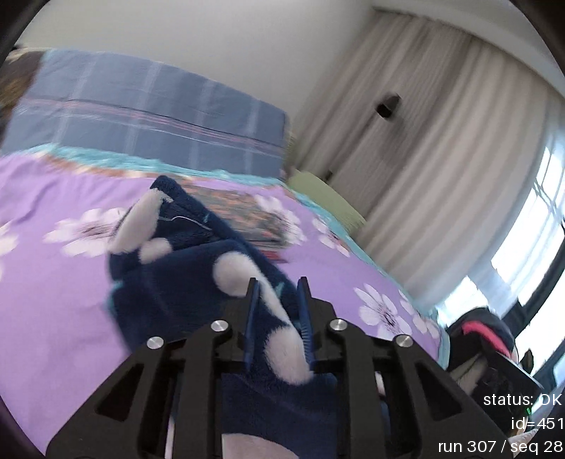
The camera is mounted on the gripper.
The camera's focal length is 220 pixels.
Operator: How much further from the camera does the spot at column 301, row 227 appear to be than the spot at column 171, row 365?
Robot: Roughly 0.777 meters.
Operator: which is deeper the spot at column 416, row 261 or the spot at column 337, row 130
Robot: The spot at column 337, row 130.
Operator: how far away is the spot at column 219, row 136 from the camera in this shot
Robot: Roughly 0.957 meters.
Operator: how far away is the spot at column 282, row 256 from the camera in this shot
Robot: Roughly 0.539 meters.
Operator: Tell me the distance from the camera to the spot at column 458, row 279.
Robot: Roughly 0.880 meters.
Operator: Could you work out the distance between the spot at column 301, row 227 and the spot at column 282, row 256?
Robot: Roughly 0.313 meters.
